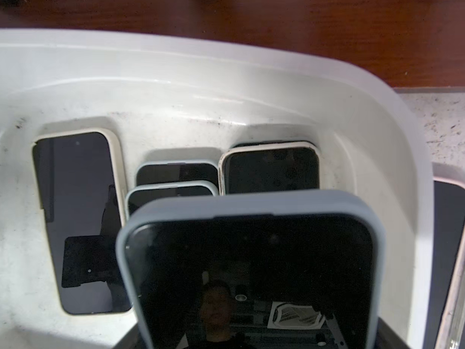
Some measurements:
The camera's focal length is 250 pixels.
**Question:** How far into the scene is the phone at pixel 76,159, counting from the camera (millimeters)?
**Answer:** That's 215 millimeters.

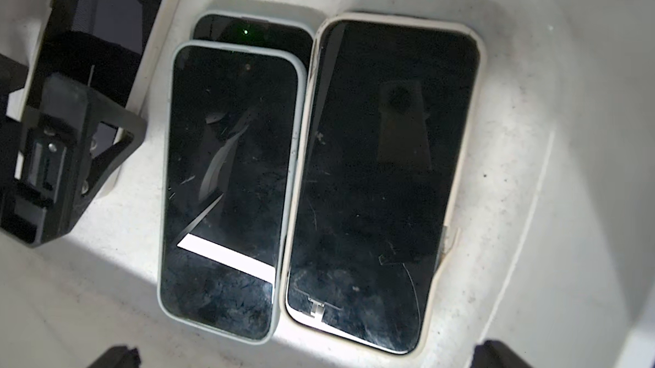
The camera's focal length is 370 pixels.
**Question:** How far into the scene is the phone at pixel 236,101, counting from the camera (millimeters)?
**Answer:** That's 198 millimeters.

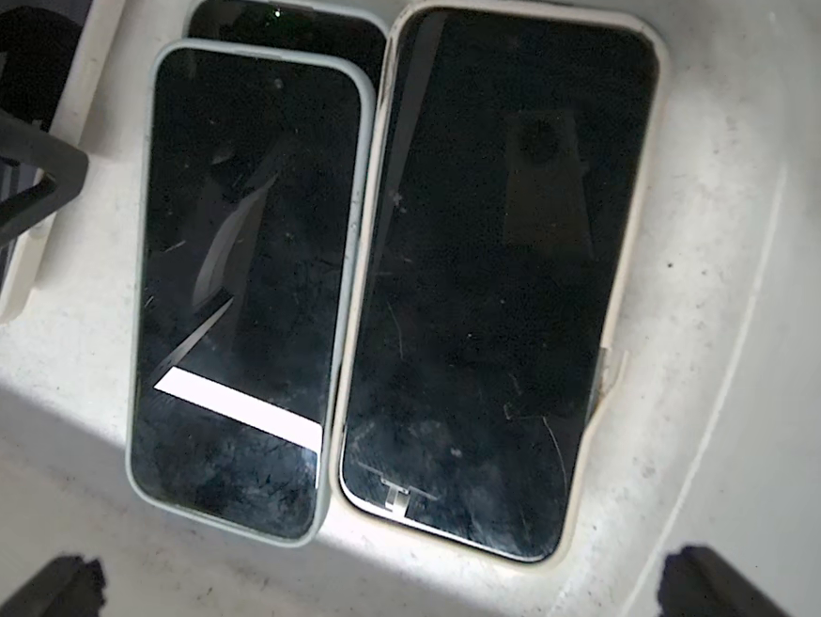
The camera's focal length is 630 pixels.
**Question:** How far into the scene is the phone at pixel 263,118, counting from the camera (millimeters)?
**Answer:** That's 202 millimeters.

